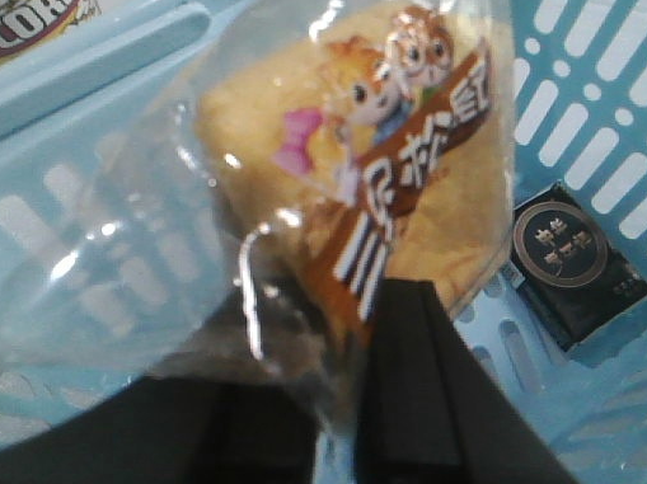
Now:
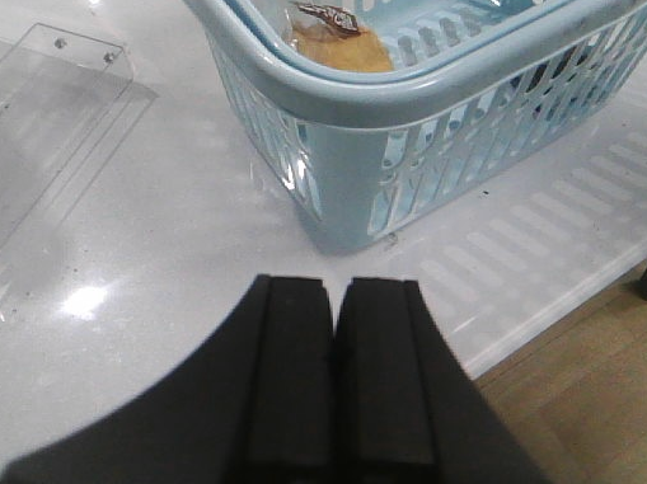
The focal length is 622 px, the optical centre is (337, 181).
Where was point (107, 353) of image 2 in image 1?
out of view
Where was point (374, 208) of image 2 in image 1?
out of view
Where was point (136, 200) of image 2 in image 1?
out of view
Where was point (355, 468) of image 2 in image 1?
on the gripper
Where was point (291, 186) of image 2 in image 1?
out of view
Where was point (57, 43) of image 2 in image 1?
out of view
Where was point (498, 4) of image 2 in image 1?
hidden
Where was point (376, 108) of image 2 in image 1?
out of view
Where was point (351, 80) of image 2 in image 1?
out of view
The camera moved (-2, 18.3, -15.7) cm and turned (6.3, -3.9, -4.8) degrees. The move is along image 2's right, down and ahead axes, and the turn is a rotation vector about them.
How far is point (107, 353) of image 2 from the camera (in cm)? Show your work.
Match in image 1: out of view, so can't triangulate
Estimated depth ≈ 36.9 cm
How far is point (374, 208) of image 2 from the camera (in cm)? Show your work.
Match in image 1: out of view, so can't triangulate
Estimated depth ≈ 36.4 cm
